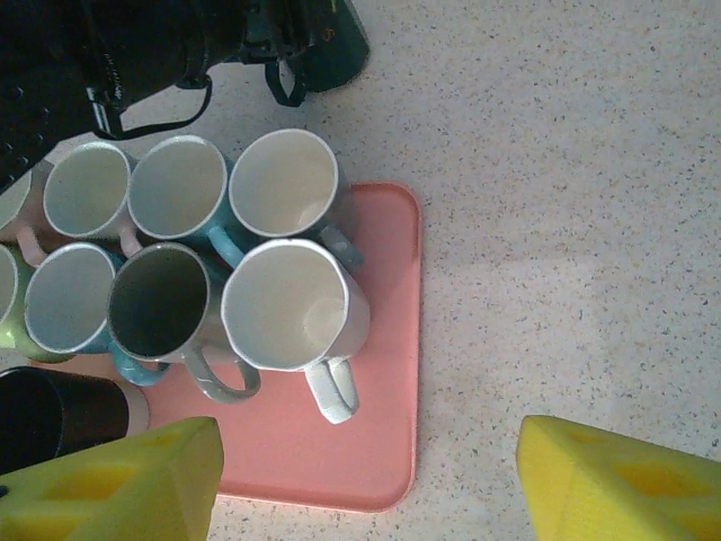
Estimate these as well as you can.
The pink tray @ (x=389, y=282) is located 28 cm from the end effector's fingertips.
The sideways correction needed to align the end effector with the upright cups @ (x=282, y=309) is 6 cm to the left.
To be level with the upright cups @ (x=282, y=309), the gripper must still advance 22 cm.
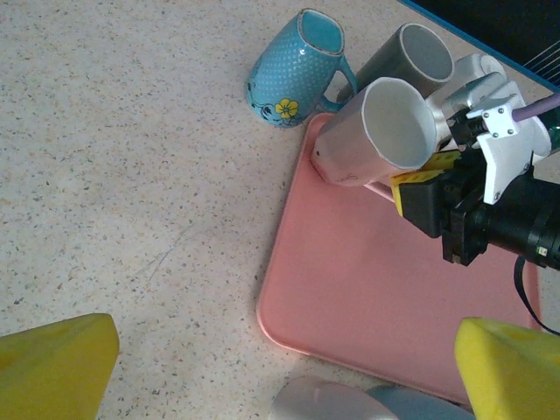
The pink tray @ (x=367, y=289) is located 29 cm from the end effector's fingertips.
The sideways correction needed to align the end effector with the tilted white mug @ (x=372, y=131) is 7 cm to the right.
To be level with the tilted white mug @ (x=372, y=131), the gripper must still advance 23 cm.
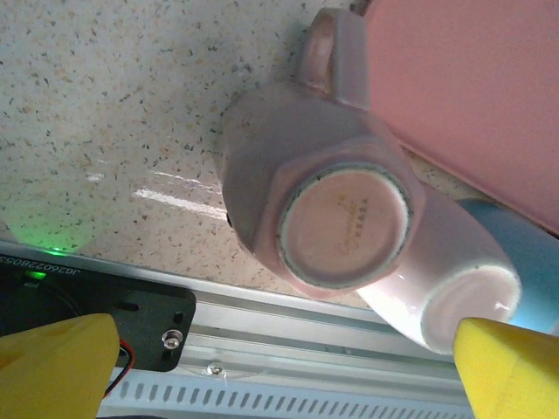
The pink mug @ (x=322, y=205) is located 4 cm from the end effector's fingertips.
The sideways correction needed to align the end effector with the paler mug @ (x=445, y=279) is 7 cm to the right.
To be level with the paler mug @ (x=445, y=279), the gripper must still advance 5 cm.
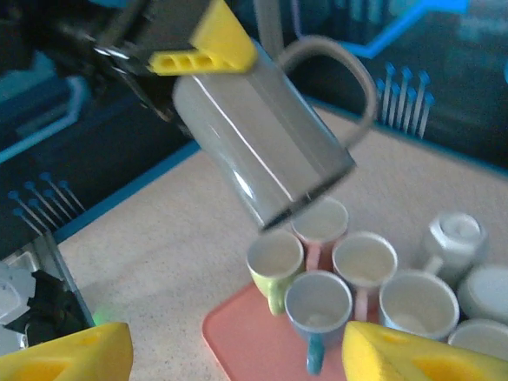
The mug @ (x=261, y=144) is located 14 cm from the end effector's fingertips.
